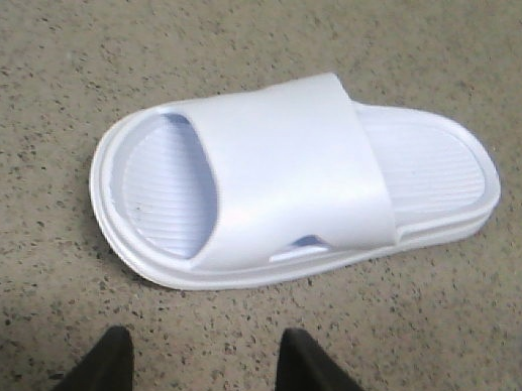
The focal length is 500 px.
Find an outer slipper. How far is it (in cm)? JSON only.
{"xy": [291, 180], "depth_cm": 21.3}
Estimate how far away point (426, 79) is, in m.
0.364
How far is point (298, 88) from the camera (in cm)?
23.9
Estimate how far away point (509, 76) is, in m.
0.402
